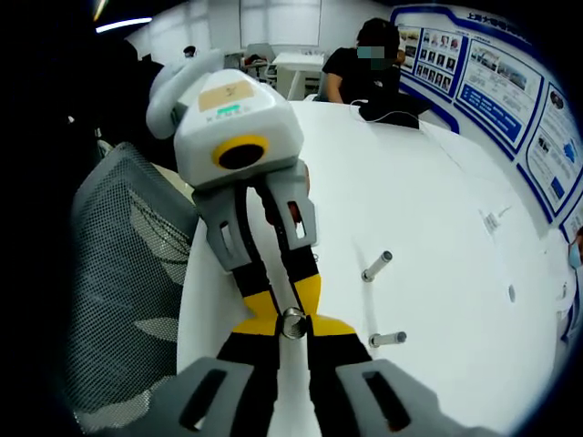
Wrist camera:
Along the camera's viewing axis, the point at (444, 257) is 232 mm out.
Of the point at (419, 304) and the point at (238, 122), the one in front from the camera's view is the point at (238, 122).
Of the pair the point at (164, 127) and the point at (134, 241), the one farther out is the point at (134, 241).
distance from the point at (419, 304) to the point at (164, 127) is roughly 300 mm
Looking through the camera, the point at (185, 83) is about 66 mm away.
The distance from the camera to the point at (308, 320) is 112 mm.
